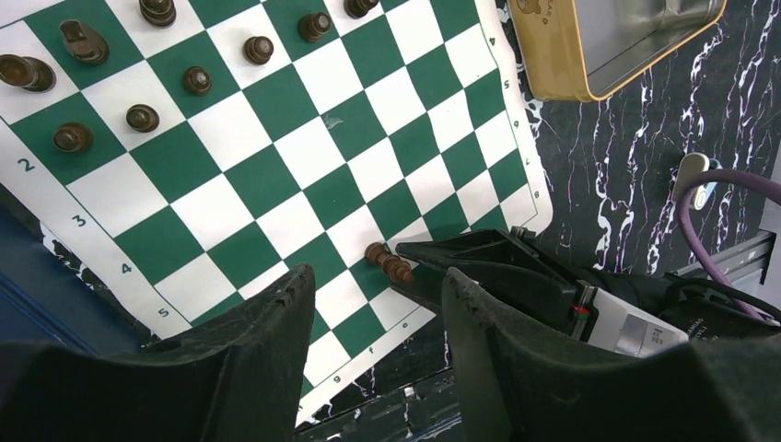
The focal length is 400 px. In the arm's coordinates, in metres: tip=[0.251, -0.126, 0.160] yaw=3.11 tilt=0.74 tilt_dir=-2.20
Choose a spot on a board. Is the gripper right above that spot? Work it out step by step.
Board: pixel (354, 145)
Going straight down, the gripper lands at: (283, 198)
Gap right in the picture: about 0.053 m
Gap up in the picture: about 0.035 m
Picture right, in the arm's axes = (cos(yaw), sin(yaw)) = (cos(3.11), sin(3.11)) = (-1.000, 0.032)
Picture up, in the arm's axes = (-sin(yaw), cos(yaw)) = (-0.032, -1.000)
Move = gap right * picture right + gap up * picture up = 0.053 * (-1.000, 0.032) + 0.035 * (-0.032, -1.000) = (-0.054, -0.033) m
New position = tip + move = (0.251, -0.126) + (-0.054, -0.033) = (0.197, -0.159) m
Length of the move = sqrt((-0.054)^2 + (-0.033)^2) = 0.063 m
Lined up (within 0.02 m)? 0.063 >= 0.02, so no
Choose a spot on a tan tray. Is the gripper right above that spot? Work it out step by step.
Tan tray: pixel (592, 41)
Going straight down, the gripper lands at: (283, 198)
Gap right in the picture: about 0.286 m
Gap up in the picture: about 0.120 m
Picture right, in the arm's axes = (cos(yaw), sin(yaw)) = (cos(3.11), sin(3.11)) = (-1.000, 0.032)
Picture up, in the arm's axes = (-sin(yaw), cos(yaw)) = (-0.032, -1.000)
Move = gap right * picture right + gap up * picture up = 0.286 * (-1.000, 0.032) + 0.120 * (-0.032, -1.000) = (-0.290, -0.111) m
New position = tip + move = (0.251, -0.126) + (-0.290, -0.111) = (-0.039, -0.237) m
Length of the move = sqrt((-0.290)^2 + (-0.111)^2) = 0.311 m
Lined up (within 0.02 m)? 0.311 >= 0.02, so no
